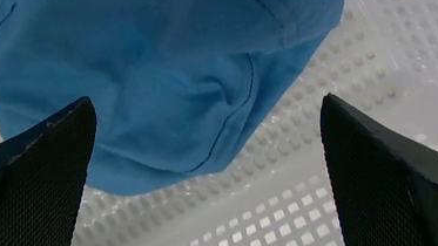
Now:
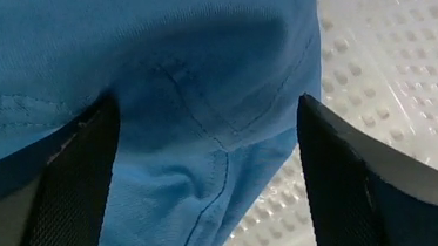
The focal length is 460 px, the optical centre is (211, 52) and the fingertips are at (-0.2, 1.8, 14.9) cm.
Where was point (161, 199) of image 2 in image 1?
[198, 103]
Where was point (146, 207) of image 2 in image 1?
[185, 109]
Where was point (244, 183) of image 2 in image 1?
[263, 94]
